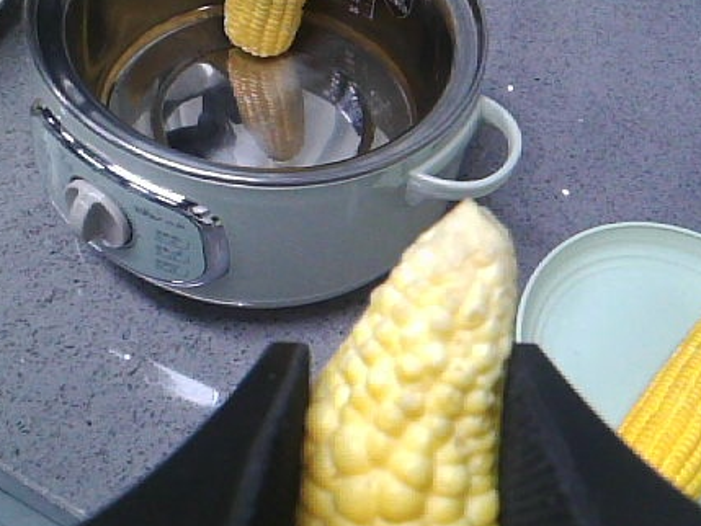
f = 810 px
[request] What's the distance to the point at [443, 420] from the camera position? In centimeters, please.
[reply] The point at [443, 420] sits about 9.3 cm away.
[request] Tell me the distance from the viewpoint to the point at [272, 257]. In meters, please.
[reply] Roughly 0.410 m from the viewpoint.
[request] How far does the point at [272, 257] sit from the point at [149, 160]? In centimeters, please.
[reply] They're about 7.9 cm apart.
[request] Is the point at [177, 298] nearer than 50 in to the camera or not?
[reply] Yes.
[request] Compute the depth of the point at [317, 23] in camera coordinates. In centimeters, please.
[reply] Looks like 52.7 cm.
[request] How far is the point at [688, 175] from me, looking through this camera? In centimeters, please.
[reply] 57.3 cm or so.
